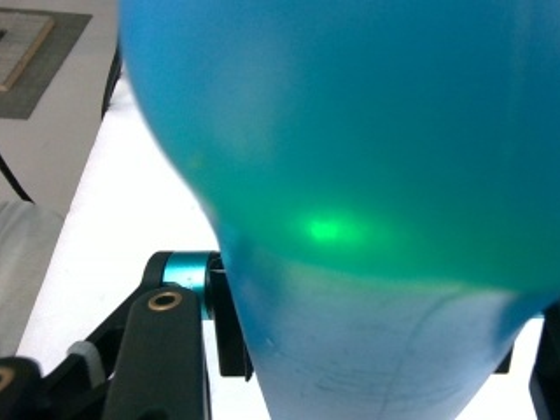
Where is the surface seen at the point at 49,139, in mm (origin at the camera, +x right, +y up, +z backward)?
(-655, 203, -1135)

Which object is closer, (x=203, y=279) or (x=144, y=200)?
(x=203, y=279)

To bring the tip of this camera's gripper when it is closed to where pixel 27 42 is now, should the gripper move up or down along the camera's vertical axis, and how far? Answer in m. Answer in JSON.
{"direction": "up", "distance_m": 0.561}

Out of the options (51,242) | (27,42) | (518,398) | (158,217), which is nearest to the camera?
(518,398)

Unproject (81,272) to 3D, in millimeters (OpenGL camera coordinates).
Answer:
(-130, -41, -260)

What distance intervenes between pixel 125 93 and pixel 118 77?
2.5cm

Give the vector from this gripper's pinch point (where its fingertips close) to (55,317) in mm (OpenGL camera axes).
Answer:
(-155, -58, -132)

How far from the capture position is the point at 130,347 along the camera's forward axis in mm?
61

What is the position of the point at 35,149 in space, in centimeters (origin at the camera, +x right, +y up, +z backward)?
(-67.9, 16.9, -111.1)

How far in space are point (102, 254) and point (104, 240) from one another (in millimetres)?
11

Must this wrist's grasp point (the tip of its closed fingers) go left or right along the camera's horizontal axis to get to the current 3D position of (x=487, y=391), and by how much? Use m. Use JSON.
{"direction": "right", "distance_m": 0.106}

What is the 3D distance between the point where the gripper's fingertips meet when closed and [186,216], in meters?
0.195

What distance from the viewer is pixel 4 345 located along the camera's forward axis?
0.370 m

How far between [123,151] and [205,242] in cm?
11.3

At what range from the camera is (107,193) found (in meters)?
0.297

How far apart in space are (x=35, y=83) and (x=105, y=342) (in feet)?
4.774

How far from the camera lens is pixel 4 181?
1055mm

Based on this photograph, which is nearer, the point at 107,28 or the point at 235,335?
the point at 235,335

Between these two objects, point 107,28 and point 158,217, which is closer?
point 158,217

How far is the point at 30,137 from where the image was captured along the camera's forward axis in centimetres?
113.5

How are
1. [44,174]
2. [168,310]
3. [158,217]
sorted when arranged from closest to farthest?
[168,310]
[158,217]
[44,174]

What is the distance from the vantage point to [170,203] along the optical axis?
0.958 ft

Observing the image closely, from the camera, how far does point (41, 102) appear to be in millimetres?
1212

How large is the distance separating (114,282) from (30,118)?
115.9 centimetres

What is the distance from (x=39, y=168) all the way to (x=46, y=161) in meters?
0.027

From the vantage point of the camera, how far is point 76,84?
1.265 m

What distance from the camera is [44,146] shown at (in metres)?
1.117
